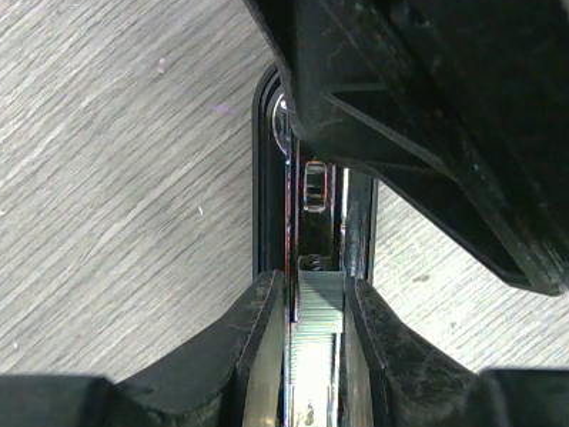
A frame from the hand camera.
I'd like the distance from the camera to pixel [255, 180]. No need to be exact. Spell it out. eighteen centimetres
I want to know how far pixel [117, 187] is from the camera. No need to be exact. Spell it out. nineteen centimetres
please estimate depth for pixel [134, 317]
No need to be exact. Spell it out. nineteen centimetres
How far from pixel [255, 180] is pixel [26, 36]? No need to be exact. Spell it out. nine centimetres
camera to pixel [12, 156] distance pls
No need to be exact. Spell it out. nineteen centimetres
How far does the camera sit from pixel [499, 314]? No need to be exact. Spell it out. nineteen centimetres
